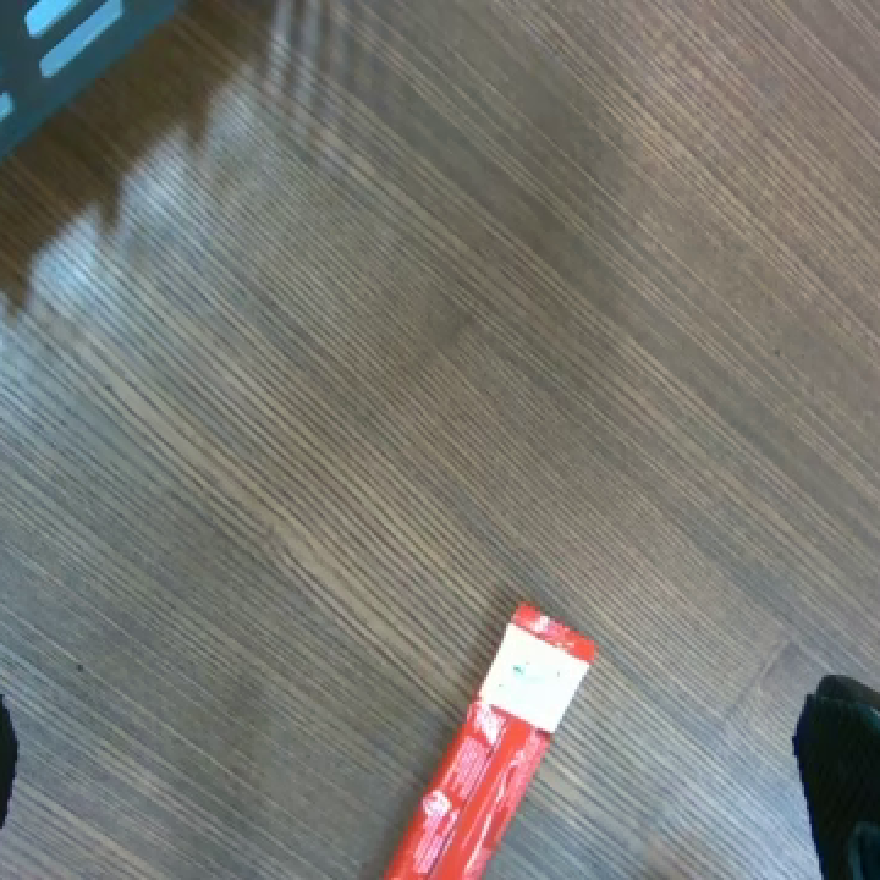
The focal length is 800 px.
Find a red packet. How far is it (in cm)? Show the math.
Pixel: (541, 663)
Edges: (455, 740), (532, 778)
Size in pixels = √((532 − 455)² + (778 − 740)²) = 86 px
Actual size ≈ 2.9 cm
Depth = focal length × actual size / size in pixels = 800 × 2.9 / 86 = 27.0 cm
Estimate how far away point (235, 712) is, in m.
0.243
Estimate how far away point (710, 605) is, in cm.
27.9
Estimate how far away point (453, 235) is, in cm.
26.5
